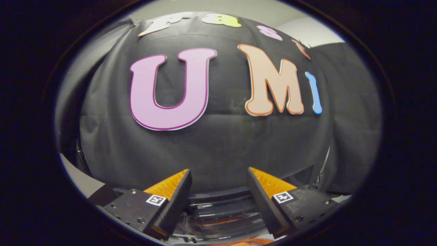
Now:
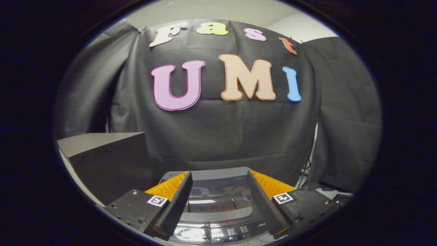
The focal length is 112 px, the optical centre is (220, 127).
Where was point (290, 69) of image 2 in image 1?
[311, 75]
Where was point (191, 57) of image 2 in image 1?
[194, 45]
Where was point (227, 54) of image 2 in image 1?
[248, 45]
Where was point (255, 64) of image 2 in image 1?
[282, 65]
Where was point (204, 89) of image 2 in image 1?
[214, 94]
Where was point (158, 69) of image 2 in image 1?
[141, 61]
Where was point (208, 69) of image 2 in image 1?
[221, 63]
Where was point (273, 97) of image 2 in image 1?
[302, 110]
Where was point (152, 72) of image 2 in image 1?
[132, 66]
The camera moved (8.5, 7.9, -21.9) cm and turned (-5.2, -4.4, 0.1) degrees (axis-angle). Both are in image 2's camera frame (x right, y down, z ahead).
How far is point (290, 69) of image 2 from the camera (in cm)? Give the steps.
Match in image 1: (311, 75)
Lens distortion: too large to triangulate
Estimated depth ≈ 58.6 cm
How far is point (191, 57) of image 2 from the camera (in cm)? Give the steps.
Match in image 1: (194, 45)
Lens distortion: too large to triangulate
Estimated depth ≈ 48.3 cm
